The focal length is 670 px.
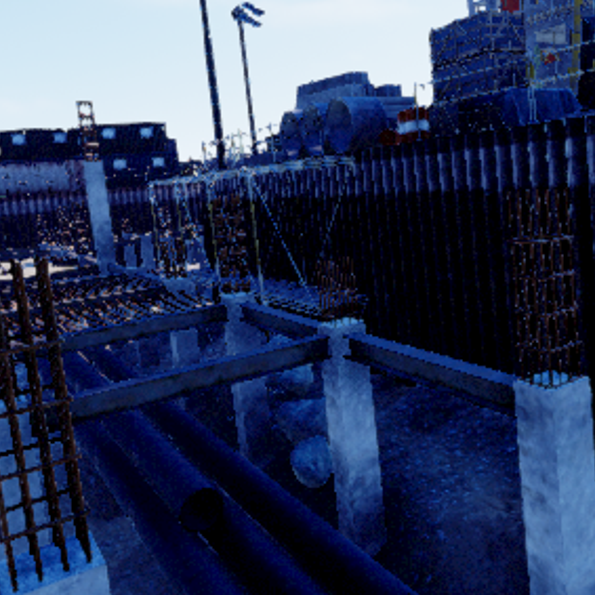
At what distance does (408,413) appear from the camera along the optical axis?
1634 centimetres

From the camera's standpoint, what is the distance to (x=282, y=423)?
1619 cm

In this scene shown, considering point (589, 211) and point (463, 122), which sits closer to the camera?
point (589, 211)

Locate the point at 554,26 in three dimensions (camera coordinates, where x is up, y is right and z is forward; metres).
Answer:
(17.51, 16.46, 39.42)

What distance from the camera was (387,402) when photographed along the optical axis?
1739 cm

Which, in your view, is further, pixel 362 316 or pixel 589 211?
pixel 362 316

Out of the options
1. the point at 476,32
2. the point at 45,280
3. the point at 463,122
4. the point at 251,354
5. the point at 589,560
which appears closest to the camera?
the point at 45,280

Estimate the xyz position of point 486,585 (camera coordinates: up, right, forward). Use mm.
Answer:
(-4327, 2949, 10217)

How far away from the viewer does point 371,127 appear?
19.6 meters

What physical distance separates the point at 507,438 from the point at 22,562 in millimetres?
10195

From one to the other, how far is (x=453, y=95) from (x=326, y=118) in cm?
590

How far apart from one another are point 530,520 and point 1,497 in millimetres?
5445

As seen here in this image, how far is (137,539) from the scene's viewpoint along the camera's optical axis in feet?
53.4

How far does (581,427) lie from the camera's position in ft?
23.6

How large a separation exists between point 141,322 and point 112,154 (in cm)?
4312

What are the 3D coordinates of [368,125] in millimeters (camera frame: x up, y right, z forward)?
(5155, 2226, 19529)

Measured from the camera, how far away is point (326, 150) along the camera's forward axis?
21372mm

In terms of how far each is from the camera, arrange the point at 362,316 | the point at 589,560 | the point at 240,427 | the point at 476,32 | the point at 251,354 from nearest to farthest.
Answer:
the point at 589,560
the point at 251,354
the point at 476,32
the point at 240,427
the point at 362,316

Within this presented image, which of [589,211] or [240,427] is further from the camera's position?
[240,427]

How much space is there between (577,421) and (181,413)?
39.4 ft

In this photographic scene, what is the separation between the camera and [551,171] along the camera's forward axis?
39.1 feet

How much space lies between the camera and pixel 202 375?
10.9 m

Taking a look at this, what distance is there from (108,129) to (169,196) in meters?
8.00
